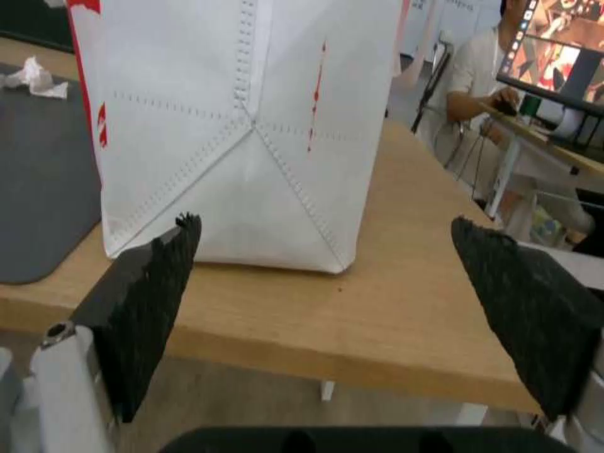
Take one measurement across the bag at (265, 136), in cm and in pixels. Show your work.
Actual size ~ 21.1 cm
Edges: (92, 136), (380, 136)
Apparent size = 380 - 92 = 288 px
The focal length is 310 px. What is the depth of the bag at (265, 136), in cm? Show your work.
Distance from the camera = focal length * actual size / apparent size = 310 * 21.1 / 288 = 22.7 cm
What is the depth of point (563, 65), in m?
1.000
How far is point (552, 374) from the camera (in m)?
0.081
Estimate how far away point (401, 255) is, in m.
0.332
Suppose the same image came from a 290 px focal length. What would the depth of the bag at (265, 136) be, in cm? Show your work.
Distance from the camera = focal length * actual size / apparent size = 290 * 21.1 / 288 = 21.2 cm
